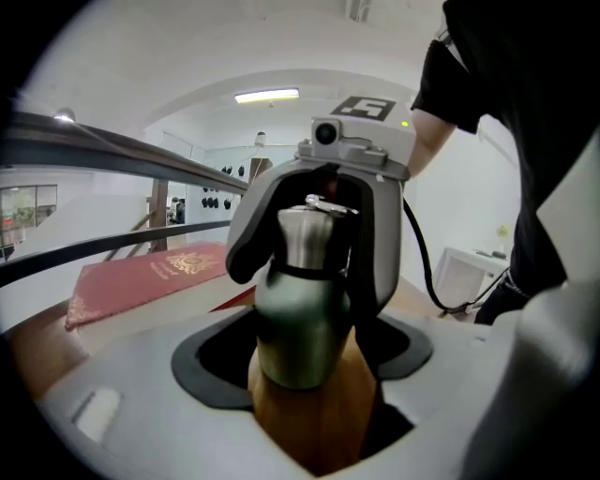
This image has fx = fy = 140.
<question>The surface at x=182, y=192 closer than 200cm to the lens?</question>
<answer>no</answer>
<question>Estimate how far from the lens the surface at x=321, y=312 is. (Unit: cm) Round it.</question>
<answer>~8cm</answer>
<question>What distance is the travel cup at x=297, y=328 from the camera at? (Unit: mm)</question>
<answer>~79mm</answer>
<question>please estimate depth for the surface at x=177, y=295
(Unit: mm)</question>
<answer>~108mm</answer>
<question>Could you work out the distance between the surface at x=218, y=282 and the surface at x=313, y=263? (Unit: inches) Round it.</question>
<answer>~5in</answer>
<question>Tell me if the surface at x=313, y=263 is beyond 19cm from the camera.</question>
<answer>no</answer>
